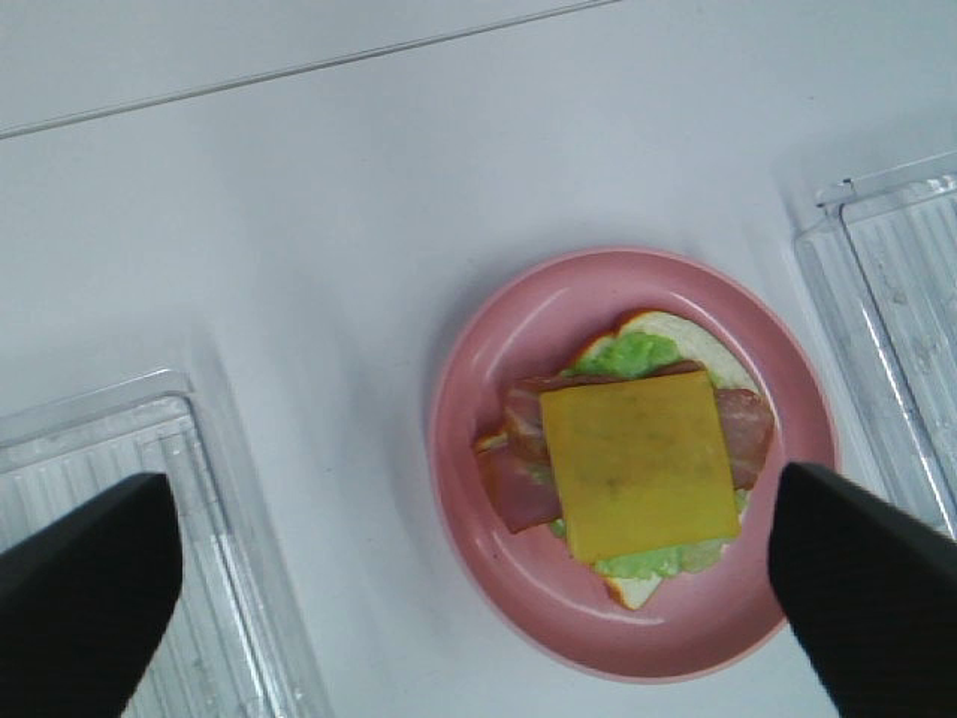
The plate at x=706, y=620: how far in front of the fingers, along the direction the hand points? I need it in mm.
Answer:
189
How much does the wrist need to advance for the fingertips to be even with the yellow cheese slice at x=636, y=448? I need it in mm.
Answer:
207
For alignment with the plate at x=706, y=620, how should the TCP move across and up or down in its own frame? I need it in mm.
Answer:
117 right; 194 down
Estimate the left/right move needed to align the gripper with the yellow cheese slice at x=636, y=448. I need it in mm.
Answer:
80 right
